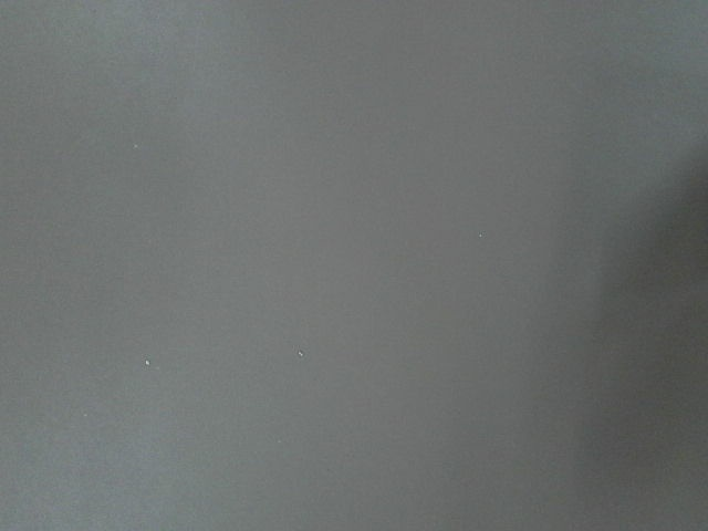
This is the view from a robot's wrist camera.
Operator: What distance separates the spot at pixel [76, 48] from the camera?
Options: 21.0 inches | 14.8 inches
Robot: 14.8 inches
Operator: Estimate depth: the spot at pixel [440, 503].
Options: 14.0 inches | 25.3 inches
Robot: 14.0 inches
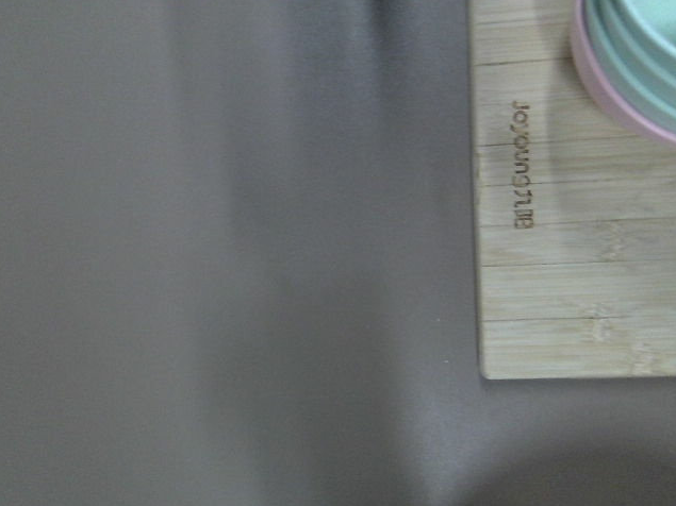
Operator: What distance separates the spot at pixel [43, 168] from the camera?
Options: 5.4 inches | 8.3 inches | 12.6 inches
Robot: 12.6 inches
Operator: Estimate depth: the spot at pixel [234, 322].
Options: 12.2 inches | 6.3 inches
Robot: 12.2 inches
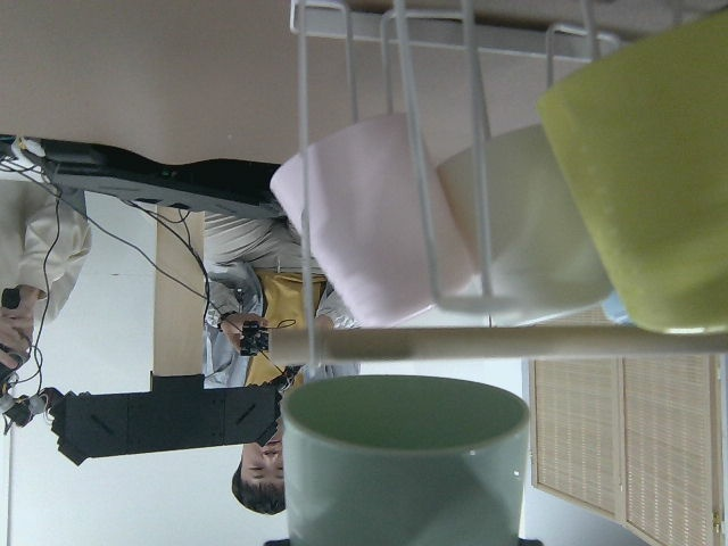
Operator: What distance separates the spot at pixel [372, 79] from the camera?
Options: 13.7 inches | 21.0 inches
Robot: 13.7 inches
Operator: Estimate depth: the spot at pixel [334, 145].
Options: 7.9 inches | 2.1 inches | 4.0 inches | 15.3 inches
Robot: 7.9 inches
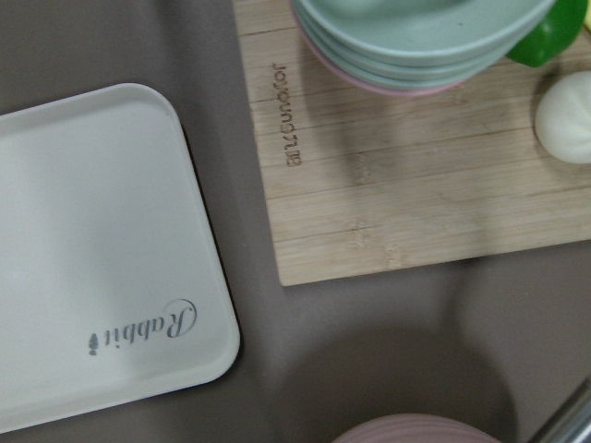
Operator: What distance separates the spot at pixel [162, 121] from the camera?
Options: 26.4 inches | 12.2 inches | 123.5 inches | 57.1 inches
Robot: 12.2 inches
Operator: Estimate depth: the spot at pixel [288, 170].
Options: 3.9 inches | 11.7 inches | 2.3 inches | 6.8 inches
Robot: 11.7 inches
